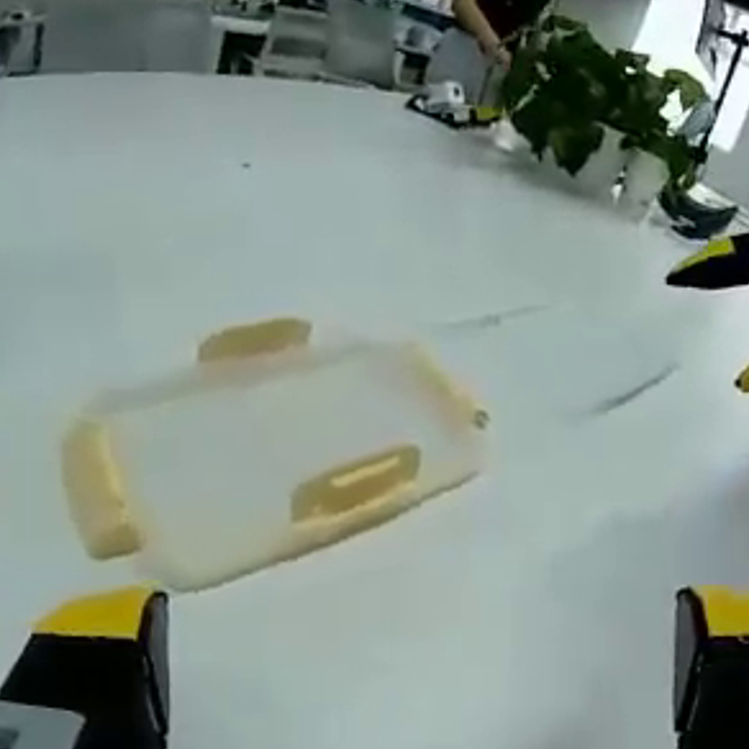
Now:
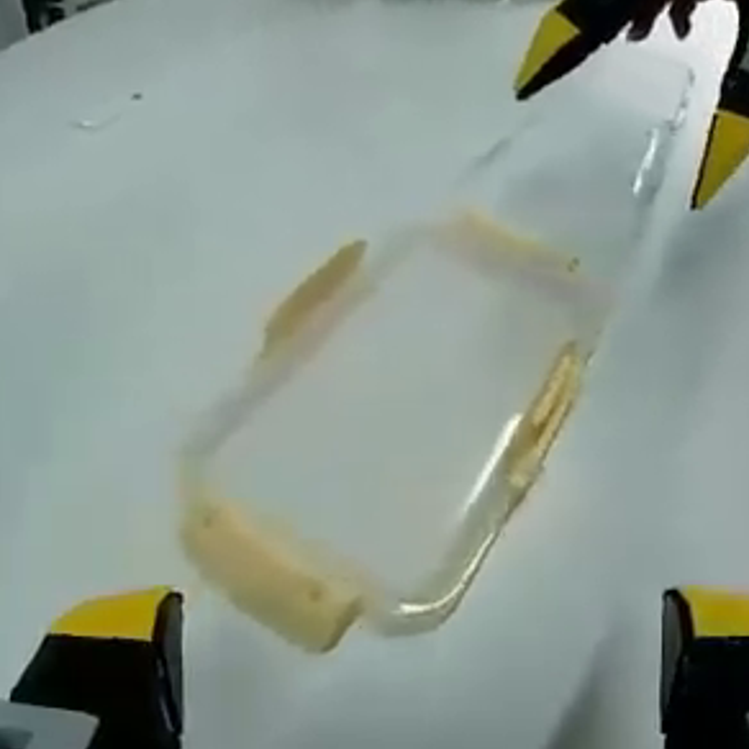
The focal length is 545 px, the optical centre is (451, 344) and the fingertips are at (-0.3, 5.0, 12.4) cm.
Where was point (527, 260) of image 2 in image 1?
[441, 399]
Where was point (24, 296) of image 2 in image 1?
[76, 252]
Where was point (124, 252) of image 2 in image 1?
[162, 262]
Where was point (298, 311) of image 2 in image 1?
[231, 351]
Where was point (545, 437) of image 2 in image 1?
[352, 514]
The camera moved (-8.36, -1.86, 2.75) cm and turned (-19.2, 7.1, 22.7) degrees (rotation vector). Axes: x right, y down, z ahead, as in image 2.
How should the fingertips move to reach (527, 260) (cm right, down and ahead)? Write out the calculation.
Same point in image 1: (441, 399)
Lens distortion: small
Without the rotation = (441, 399) rotated by (19.2, -7.1, -22.7) degrees = (359, 231)
Disparity in x = 359 - 527 = -168 px
Pixels from centre = 359 - 451 = -92 px
Depth = (focal length * move right - pixels from centre * move ahead) / disparity = (545 * (-8.36) - (-92) * 2.75) / (-168) = (-4556.2 - (-253)) / (-168) = -4303.2 / (-168) = 25.6 cm
Right of the camera = (x - centre x) * depth / focal length = (527 - 451) * 25.6 / 545 = 3.6 cm
Down from the camera = (y - centre y) * depth / focal length = (260 - 344) * 25.6 / 545 = -3.9 cm
Offset = (right, down, depth) - fingertips = (3.6, -3.9, 25.6) - (-0.3, 5.0, 12.4) = (3.9, -8.9, 13.2) cm
Would closing now pinch that exact spot? no
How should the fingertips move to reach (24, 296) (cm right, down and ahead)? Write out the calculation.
Same point in image 1: (76, 252)
Lens distortion: significant, but it mostly cancels in the depth
Without the rotation = (76, 252) rotated by (19.2, -7.1, -22.7) degrees = (-114, 235)
Disparity in x = -114 - 24 = -138 px
Pixels from centre = -114 - 451 = -565 px
Depth = (focal length * move right - pixels from centre * move ahead) / disparity = (545 * (-8.36) - (-565) * 2.75) / (-138) = (-4556.2 - (-1553.75)) / (-138) = -3002.45 / (-138) = 21.8 cm
Right of the camera ≈ -22.2 cm
Down from the camera ≈ -2.5 cm
Offset = (right, down, depth) - fingertips = (-22.2, -2.5, 21.8) - (-0.3, 5.0, 12.4) = (-21.9, -7.5, 9.4) cm
Would closing now pinch that exact spot? no
